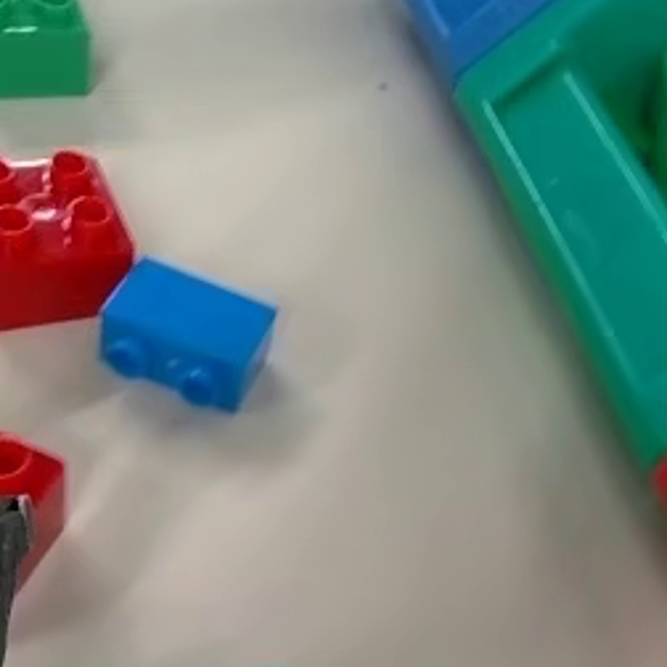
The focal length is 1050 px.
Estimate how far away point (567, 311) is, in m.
0.236
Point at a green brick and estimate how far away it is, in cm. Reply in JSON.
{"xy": [17, 19], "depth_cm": 26.5}
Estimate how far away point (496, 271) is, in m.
0.276
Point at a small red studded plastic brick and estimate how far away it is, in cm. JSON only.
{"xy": [46, 244], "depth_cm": 22.2}
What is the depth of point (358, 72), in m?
0.326
